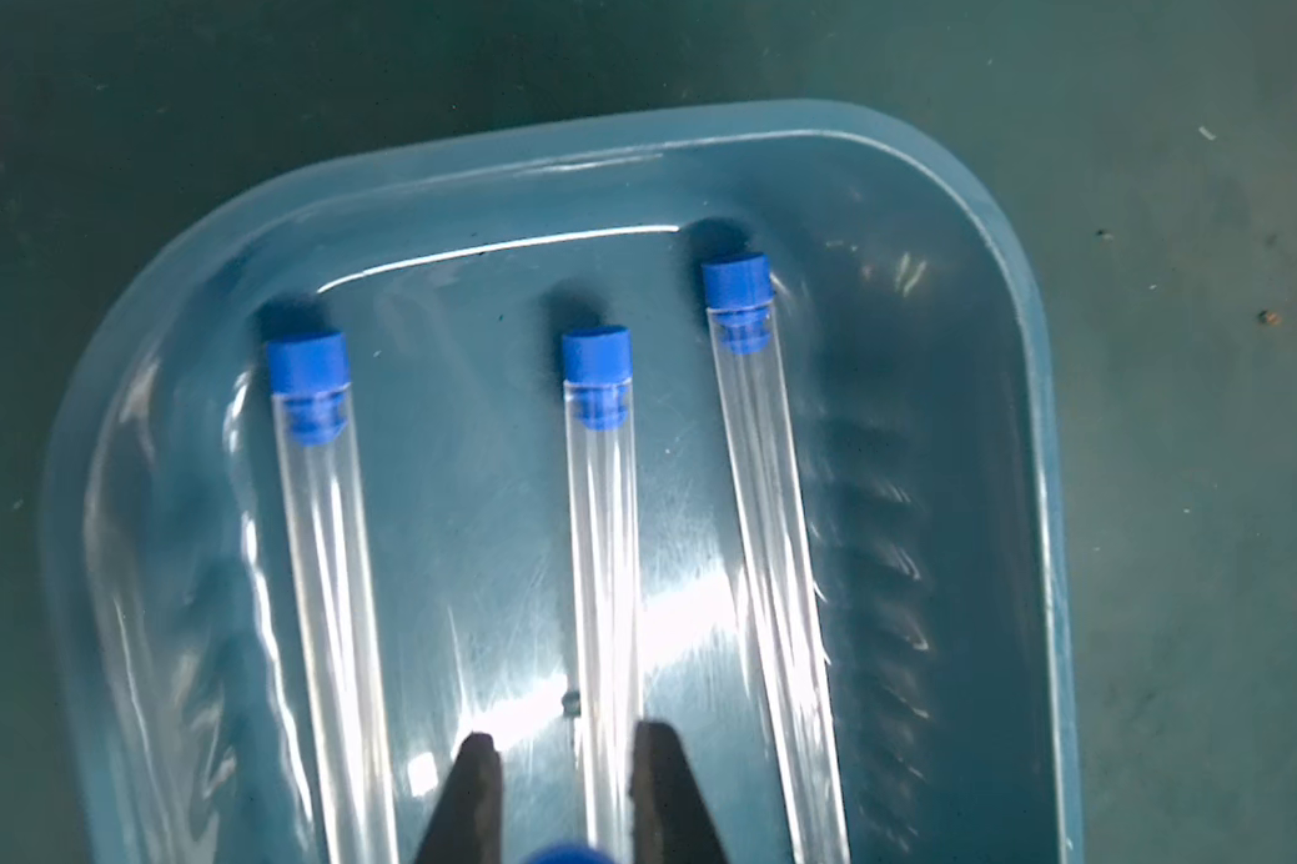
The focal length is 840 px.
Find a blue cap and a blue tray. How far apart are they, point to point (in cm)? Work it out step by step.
Blue cap: at (302, 360), depth ≈ 16.4 cm
Blue tray: at (468, 245), depth ≈ 18.0 cm
Offset in the image plane ≈ 3.8 cm
Depth offset = 18.0 − 16.4 = 1.6 cm
Total distance = √(offset in the image plane² + depth offset²) = √(3.8² + 1.6²) = 4.1 cm
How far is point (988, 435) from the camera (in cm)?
15.8
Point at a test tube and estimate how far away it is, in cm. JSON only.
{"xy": [785, 604], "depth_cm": 20.7}
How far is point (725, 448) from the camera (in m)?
0.20
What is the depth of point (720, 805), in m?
0.21
